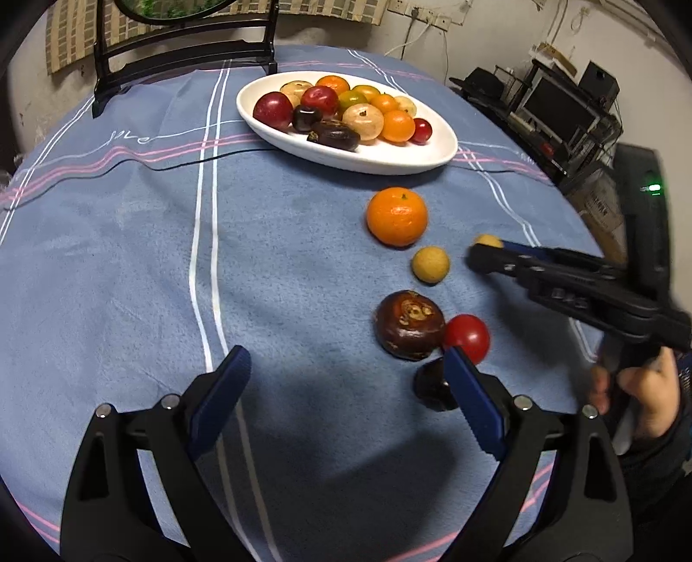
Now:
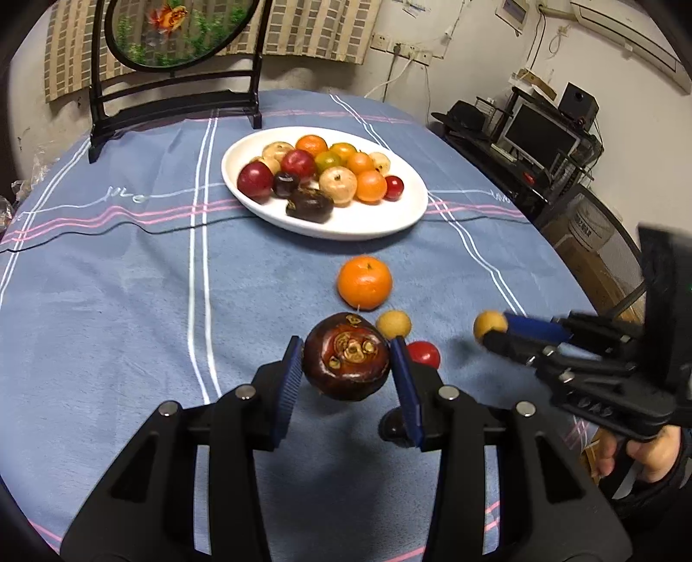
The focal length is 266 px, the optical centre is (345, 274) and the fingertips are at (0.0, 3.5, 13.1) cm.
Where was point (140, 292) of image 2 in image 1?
[137, 224]
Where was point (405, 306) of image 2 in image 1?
[441, 246]
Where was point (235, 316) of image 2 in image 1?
[247, 249]
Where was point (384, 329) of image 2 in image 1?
[423, 265]
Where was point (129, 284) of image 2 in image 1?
[126, 217]
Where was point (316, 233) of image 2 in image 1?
[342, 162]
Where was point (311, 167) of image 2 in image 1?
[334, 103]
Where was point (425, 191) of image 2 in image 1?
[454, 136]
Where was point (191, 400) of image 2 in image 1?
[188, 349]
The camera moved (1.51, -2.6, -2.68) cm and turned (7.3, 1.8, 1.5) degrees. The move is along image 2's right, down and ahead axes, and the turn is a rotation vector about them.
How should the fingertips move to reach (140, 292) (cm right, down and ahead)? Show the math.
Same point in image 1: (137, 224)
Lens distortion: too large to triangulate
Estimated depth ≈ 16.6 cm
Right of the camera ≈ -16.4 cm
Down from the camera ≈ 1.4 cm
From the fingertips = (right, down, depth) - fingertips = (-16.4, 1.4, 16.6) - (0.0, 3.5, 13.1) = (-16.4, -2.1, 3.5) cm
Would the fingertips close on that exact spot? no
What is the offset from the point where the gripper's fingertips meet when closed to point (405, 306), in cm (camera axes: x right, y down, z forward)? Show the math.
Same point in image 1: (441, 246)
Lens distortion: too large to triangulate
Estimated depth ≈ 23.0 cm
Right of the camera = (x - centre x) × depth / focal length = (405 - 345) × 23.0 / 266 = 5.2 cm
Down from the camera = (y - centre y) × depth / focal length = (306 - 274) × 23.0 / 266 = 2.8 cm
From the fingertips = (right, down, depth) - fingertips = (5.2, 2.8, 23.0) - (0.0, 3.5, 13.1) = (5.2, -0.7, 9.9) cm
Would the fingertips close on that exact spot? no
